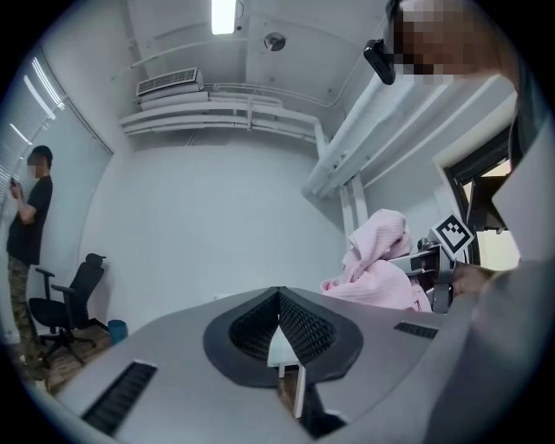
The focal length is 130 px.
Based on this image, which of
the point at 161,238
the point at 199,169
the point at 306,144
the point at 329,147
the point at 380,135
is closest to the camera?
the point at 380,135

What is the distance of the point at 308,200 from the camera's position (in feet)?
4.987

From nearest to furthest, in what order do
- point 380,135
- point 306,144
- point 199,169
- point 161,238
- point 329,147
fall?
point 380,135 < point 329,147 < point 161,238 < point 199,169 < point 306,144

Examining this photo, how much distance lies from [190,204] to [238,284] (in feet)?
3.191

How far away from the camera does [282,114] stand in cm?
123.5

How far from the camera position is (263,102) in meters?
1.186

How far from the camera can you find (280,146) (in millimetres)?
1699

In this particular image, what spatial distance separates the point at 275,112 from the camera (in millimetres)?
1209

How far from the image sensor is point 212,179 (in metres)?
1.374

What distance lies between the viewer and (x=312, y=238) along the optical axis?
1.391 metres

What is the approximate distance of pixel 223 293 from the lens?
106.9 cm

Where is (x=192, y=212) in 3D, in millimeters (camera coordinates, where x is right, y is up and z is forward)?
(-899, 101, 1226)

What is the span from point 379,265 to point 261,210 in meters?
1.277

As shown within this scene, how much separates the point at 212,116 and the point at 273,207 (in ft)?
4.403

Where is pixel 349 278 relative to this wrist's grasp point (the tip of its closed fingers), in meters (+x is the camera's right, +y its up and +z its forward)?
(0.096, -0.029, 0.058)

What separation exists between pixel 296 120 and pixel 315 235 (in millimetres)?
1431

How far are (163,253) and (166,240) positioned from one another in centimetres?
13.7

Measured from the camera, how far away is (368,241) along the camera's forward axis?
0.572 ft

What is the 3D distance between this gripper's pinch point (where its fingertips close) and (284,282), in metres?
1.214

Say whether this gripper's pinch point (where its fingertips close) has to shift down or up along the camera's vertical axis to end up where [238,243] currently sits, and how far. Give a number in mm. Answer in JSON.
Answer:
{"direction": "down", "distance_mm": 149}

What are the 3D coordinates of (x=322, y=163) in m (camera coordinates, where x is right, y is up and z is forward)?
(0.391, 0.524, 1.070)

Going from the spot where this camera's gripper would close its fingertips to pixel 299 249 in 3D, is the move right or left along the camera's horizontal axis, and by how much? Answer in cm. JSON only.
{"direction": "right", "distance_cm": 21.5}

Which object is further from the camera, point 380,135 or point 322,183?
point 322,183

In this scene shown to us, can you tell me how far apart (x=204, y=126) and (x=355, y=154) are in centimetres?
173.5

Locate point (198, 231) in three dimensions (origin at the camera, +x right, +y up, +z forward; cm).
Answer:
(-79.7, -8.6, 118.8)

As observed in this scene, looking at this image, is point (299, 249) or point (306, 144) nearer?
point (299, 249)
